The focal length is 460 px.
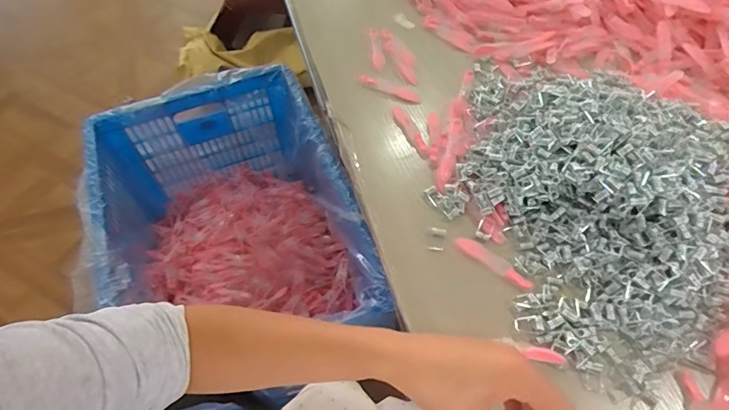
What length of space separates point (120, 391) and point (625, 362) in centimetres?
37.6

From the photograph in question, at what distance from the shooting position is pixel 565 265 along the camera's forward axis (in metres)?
0.426

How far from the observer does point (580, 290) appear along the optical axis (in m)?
0.415

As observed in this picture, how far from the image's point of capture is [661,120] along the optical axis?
448 mm

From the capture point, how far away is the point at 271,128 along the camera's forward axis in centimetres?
125.5

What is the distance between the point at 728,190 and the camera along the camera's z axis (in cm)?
44.1

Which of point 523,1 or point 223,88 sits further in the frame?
point 223,88

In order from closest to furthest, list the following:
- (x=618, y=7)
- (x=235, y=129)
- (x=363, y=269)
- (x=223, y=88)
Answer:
(x=618, y=7), (x=363, y=269), (x=223, y=88), (x=235, y=129)

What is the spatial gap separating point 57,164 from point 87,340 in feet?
4.785

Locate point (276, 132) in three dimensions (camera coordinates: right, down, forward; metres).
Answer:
(-0.243, -0.201, 1.266)

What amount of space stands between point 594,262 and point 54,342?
0.419 metres

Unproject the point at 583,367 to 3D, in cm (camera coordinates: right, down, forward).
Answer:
(18.0, 13.3, 37.6)

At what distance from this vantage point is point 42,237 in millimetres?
1358

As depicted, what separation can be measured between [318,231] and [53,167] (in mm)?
1002

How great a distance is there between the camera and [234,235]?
3.398 feet

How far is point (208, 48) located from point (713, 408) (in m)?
1.591

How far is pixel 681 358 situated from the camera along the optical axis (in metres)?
0.372

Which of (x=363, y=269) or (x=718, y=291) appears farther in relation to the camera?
(x=363, y=269)

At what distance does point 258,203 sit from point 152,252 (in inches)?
11.10

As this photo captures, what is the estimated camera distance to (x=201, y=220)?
112.0 centimetres

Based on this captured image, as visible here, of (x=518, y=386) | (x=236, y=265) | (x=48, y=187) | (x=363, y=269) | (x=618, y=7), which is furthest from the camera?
(x=48, y=187)

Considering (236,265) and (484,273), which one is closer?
(484,273)

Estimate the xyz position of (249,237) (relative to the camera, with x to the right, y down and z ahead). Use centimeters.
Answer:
(-26.1, 7.3, 103.6)
